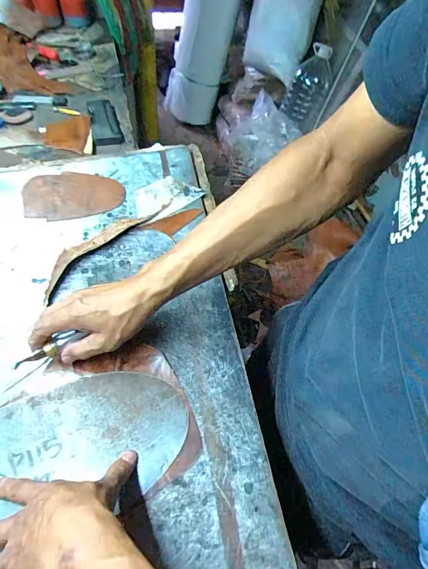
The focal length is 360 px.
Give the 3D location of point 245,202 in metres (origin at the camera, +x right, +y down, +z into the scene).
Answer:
(0.032, -0.084, 0.365)

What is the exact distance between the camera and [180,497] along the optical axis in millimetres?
351

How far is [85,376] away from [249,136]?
5.151ft

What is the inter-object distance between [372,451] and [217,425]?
17.6 cm

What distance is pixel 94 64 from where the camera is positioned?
910 millimetres

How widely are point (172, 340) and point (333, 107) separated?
1.662 m

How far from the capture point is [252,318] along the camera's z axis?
4.466 feet

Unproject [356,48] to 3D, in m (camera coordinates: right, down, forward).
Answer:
(0.600, -0.991, 1.502)

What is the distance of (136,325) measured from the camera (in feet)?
1.250

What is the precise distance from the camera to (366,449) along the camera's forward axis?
0.264 m

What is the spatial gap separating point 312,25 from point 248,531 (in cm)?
197.7

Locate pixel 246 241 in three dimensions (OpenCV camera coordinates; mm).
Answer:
(34, -45, 372)

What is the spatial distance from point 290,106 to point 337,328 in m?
1.617

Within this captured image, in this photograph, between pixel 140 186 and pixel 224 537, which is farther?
pixel 140 186

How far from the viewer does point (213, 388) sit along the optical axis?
412 millimetres

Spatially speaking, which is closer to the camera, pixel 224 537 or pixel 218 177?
pixel 224 537

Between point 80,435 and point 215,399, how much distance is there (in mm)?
148

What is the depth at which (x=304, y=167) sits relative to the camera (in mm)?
338

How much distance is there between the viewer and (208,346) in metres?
0.441

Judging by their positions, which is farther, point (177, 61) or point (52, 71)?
point (177, 61)

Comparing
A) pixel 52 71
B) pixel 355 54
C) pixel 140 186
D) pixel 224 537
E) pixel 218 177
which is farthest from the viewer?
pixel 218 177

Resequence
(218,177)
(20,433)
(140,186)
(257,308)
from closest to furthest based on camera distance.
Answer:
(20,433) → (140,186) → (257,308) → (218,177)

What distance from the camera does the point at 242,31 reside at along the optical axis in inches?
76.66
